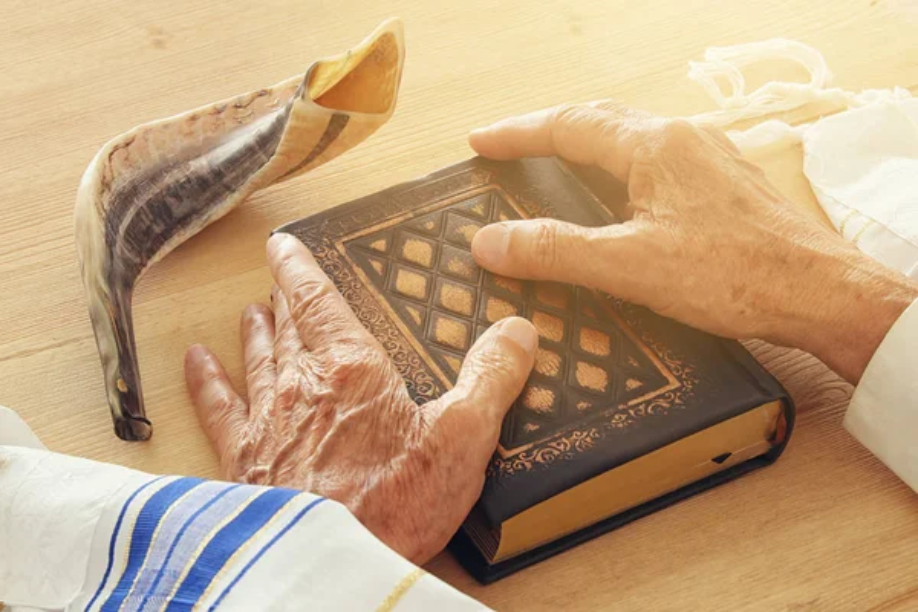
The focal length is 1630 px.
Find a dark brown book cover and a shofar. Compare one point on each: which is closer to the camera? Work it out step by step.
Dark brown book cover: pixel (582, 337), depth ≈ 64.5 cm
Shofar: pixel (210, 185), depth ≈ 71.1 cm
Compare the depths: 64.5 < 71.1
Answer: dark brown book cover
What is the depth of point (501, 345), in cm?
62.3
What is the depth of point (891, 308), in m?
0.652
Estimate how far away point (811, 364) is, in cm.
68.7
